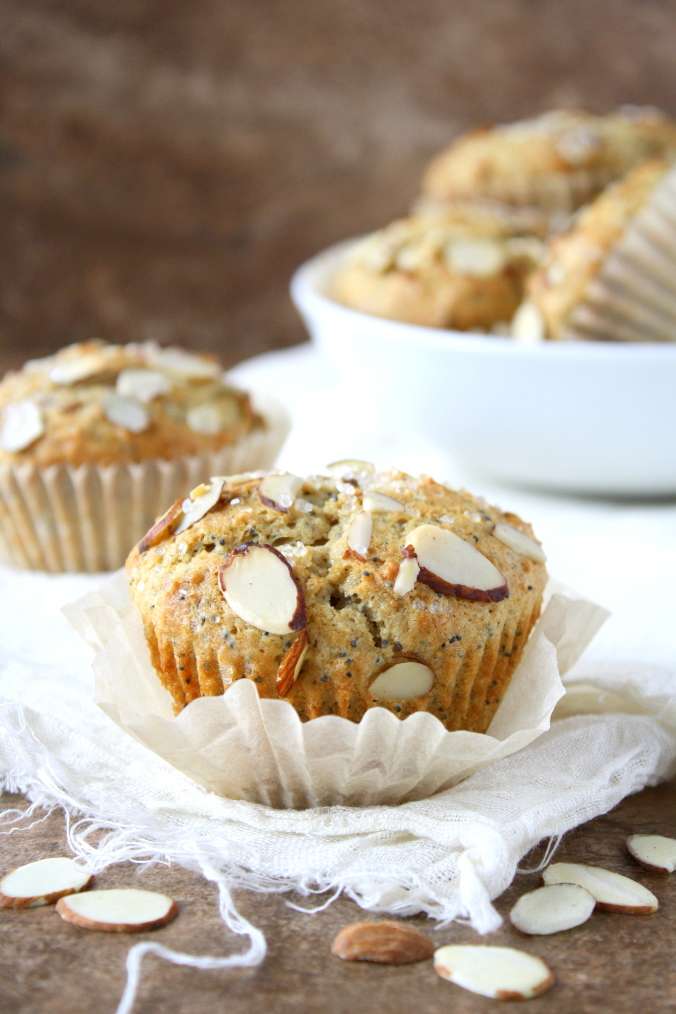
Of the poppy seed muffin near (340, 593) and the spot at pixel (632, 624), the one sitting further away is the spot at pixel (632, 624).
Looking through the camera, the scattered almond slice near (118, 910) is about 265 millimetres away.
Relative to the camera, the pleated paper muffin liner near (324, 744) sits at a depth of 280 millimetres.
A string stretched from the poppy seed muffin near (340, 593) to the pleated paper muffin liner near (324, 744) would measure 28 millimetres.
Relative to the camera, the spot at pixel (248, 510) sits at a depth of 305 millimetres.
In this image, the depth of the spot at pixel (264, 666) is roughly 285 millimetres.
